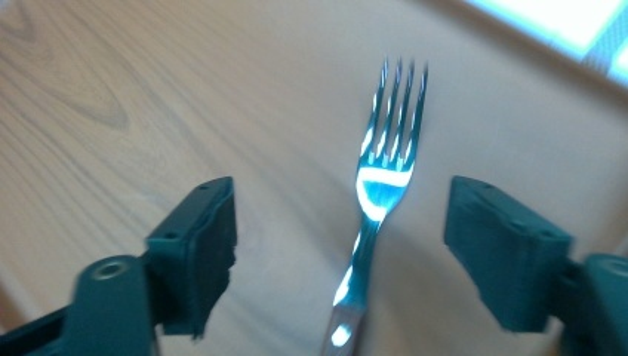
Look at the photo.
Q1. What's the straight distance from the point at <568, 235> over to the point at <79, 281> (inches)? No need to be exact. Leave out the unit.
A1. 4

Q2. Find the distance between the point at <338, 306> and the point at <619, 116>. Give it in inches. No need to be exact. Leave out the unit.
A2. 6

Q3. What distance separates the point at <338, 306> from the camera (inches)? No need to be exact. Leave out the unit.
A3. 6

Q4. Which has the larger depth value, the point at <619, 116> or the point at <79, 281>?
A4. point at <619, 116>

